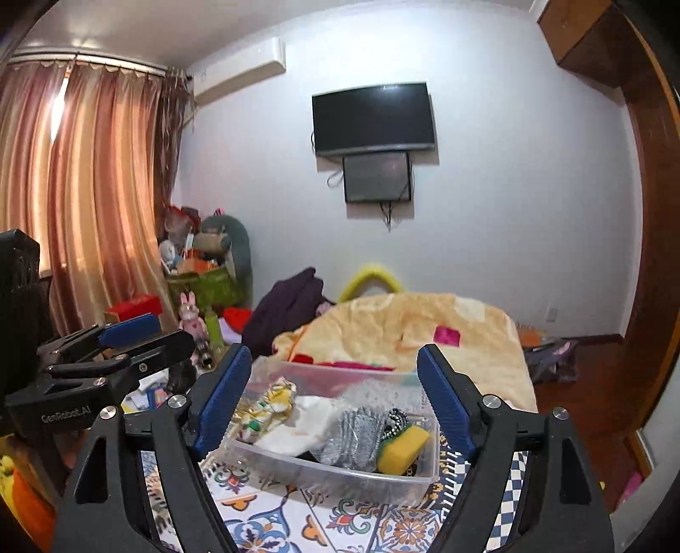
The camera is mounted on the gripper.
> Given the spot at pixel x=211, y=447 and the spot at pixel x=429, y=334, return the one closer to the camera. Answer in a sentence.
That's the spot at pixel x=211, y=447.
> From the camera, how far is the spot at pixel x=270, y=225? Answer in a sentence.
The camera is 1.79 m from the spot at pixel x=270, y=225.
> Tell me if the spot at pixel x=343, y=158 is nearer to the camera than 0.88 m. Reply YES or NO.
NO
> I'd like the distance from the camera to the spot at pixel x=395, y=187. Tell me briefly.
Roughly 1.40 m.
